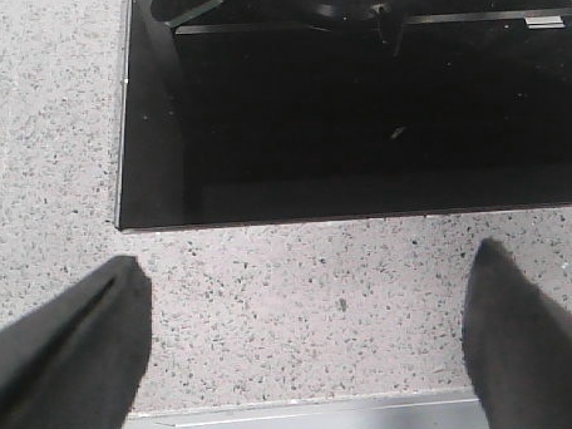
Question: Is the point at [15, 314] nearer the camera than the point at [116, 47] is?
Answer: Yes.

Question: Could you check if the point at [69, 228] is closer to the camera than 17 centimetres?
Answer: No.

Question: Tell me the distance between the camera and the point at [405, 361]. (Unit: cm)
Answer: Roughly 29.1 centimetres from the viewpoint.

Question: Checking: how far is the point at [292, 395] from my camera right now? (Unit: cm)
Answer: Its depth is about 28.7 centimetres.

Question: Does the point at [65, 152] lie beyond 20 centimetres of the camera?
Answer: Yes.

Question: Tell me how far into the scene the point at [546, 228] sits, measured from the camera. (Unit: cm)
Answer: It's roughly 31.1 centimetres from the lens.

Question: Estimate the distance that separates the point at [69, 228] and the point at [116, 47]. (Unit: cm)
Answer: Roughly 10.9 centimetres.

